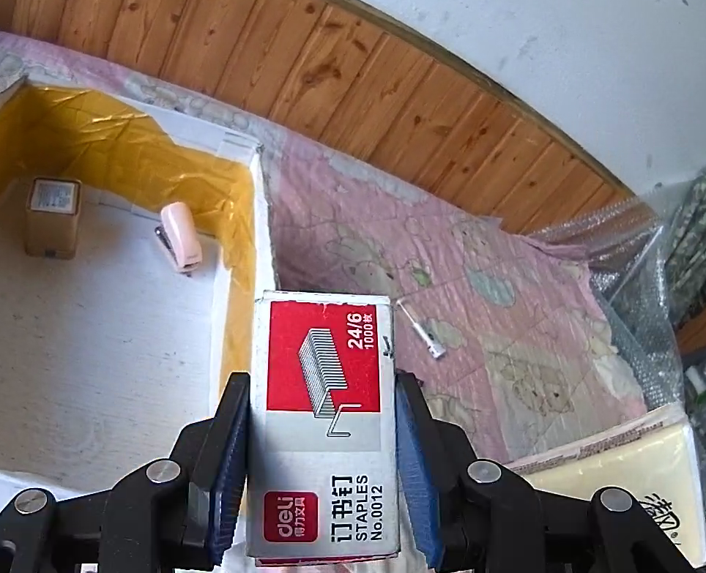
Q: how far apart the surface at (604,287) and the surface at (157,114)
Report lengths in cm.
A: 92.0 cm
Q: Which has the larger depth value, the surface at (423,448) or the surface at (157,114)?
A: the surface at (157,114)
Q: How far from the surface at (423,448) is the surface at (137,115)? Report lengths in cm.
A: 37.4 cm
Q: What's the depth of the surface at (271,145) in this frame? Report lengths in cm.
A: 59.7 cm
Q: Is the surface at (545,266) farther from the camera than the surface at (137,115)? Answer yes or no.
A: yes
Q: If I'm looking through this camera, how far away is the surface at (604,287)? Report lengths in cm.
A: 88.8 cm
Q: From the camera, how far is the surface at (162,397)? Report lengths in cm.
A: 31.3 cm
